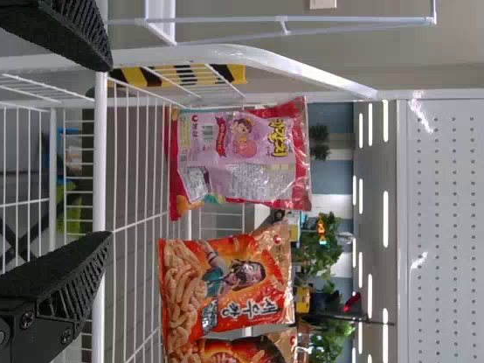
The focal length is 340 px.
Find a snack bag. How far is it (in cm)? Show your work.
Pixel: (230, 282)
Opposite edges: (161, 296), (290, 277)
Span in the image = √((290 − 161)² + (296 − 277)²) = 130 px
Physical span ≈ 19.8 cm
Depth = focal length × physical span ÷ span in the image = 340 × 19.8 ÷ 130 = 51.8 cm
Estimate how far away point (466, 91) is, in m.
0.512
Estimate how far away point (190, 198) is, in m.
0.505
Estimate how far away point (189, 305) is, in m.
0.484
